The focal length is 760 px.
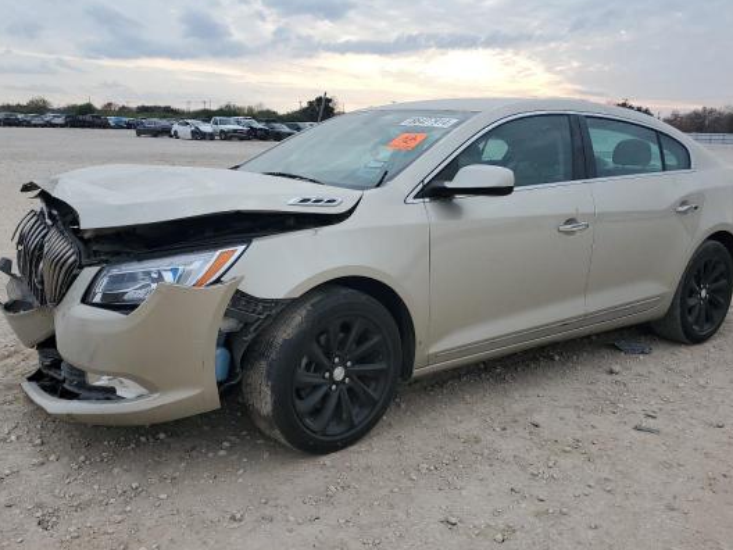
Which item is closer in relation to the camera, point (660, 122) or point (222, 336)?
point (222, 336)

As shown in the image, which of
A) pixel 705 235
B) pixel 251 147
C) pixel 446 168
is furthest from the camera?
pixel 251 147

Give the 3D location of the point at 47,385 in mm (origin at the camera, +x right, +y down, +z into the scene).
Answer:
(-1486, 515, 3567)

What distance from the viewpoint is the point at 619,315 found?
4836 mm

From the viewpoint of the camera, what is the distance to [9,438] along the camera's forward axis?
368cm

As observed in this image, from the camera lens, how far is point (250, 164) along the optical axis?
15.6 feet

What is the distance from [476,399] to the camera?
4.33 m

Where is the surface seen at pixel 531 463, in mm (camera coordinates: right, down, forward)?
(778, 889, 3605)

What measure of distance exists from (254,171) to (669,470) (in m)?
2.74

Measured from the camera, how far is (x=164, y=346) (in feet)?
10.1

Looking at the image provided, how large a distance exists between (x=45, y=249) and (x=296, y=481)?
162 cm

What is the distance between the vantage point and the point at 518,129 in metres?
4.27

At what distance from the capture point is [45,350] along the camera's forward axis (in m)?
3.68

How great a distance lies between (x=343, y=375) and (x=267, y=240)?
73 cm

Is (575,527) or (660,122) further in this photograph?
(660,122)

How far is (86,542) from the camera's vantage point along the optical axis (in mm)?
2908

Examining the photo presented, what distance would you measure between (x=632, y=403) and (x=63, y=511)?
3032mm

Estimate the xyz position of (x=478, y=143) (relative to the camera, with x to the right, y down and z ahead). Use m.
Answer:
(0.59, -0.69, 4.03)

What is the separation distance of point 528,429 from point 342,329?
1197mm

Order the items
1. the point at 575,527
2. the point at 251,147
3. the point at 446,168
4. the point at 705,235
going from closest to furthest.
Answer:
1. the point at 575,527
2. the point at 446,168
3. the point at 705,235
4. the point at 251,147

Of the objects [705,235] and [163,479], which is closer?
[163,479]

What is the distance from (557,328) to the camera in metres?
4.46

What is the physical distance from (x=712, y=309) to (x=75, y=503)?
4.38 metres
